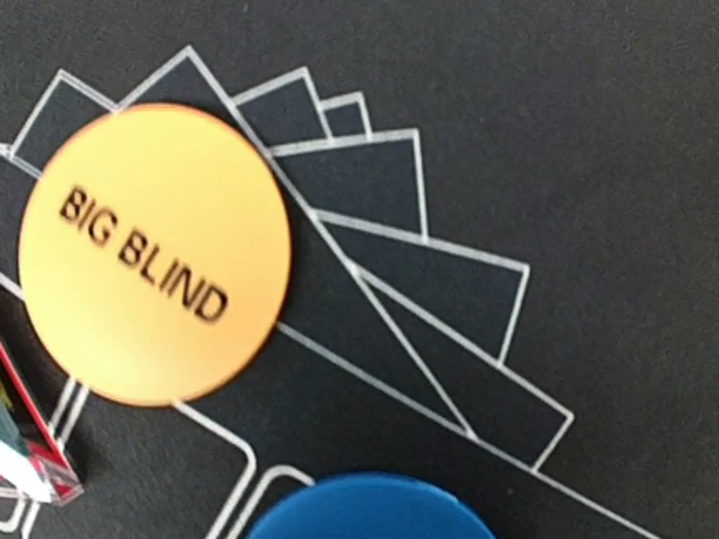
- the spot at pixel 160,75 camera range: 3.7 inches
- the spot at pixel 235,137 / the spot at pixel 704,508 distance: 4.3 inches
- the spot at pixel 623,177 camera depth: 3.6 inches
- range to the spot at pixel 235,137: 3.5 inches
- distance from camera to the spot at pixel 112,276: 3.5 inches
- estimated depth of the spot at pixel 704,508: 3.5 inches
